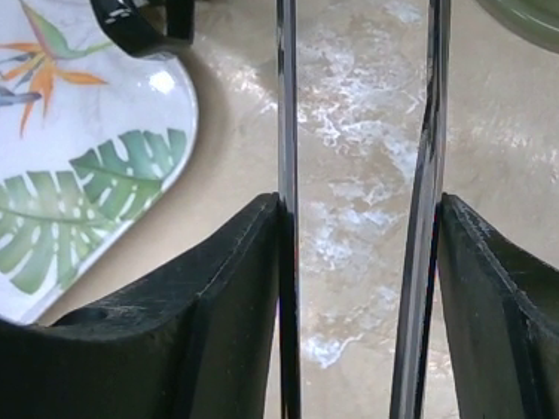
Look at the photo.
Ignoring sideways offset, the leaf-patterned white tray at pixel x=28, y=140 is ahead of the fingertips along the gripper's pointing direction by 11.9 cm.
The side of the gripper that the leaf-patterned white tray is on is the left.
